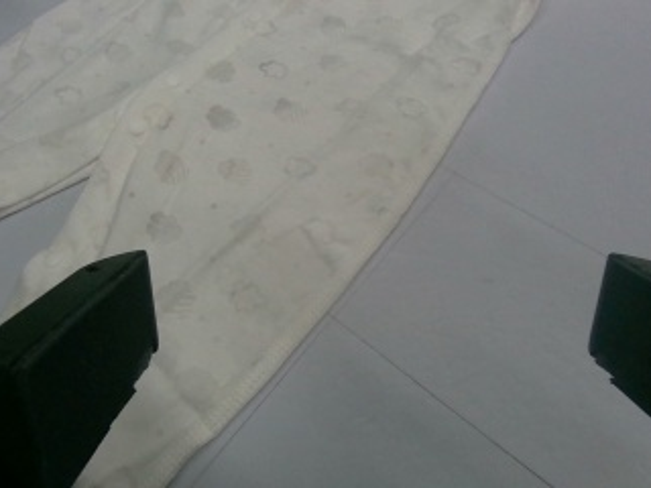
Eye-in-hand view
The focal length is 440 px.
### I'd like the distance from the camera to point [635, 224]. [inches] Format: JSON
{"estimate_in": 7.5}

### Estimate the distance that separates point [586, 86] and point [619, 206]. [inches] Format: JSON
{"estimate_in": 2.9}

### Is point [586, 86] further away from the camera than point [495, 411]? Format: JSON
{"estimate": true}

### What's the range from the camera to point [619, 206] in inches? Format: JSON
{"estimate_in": 7.7}

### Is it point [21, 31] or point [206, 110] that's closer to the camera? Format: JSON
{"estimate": "point [206, 110]"}

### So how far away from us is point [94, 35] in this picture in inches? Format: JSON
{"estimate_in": 11.3}

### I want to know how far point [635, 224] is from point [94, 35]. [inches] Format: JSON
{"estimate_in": 12.9}

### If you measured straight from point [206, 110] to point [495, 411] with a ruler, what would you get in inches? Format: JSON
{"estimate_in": 7.9}

